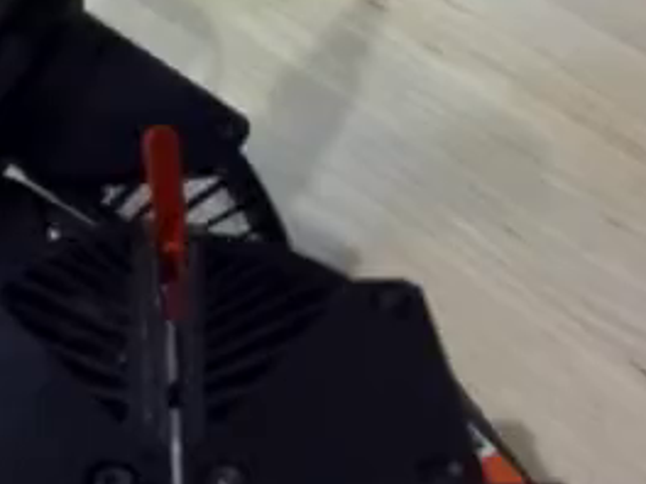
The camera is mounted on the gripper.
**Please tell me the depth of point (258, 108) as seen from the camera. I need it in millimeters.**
around 350 millimeters

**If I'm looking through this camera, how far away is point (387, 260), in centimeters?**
around 32.2 centimeters

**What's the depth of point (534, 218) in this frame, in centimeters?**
around 31.8 centimeters

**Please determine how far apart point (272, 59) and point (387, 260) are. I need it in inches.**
around 3.8 inches

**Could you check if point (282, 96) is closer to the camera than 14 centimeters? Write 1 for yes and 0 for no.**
0

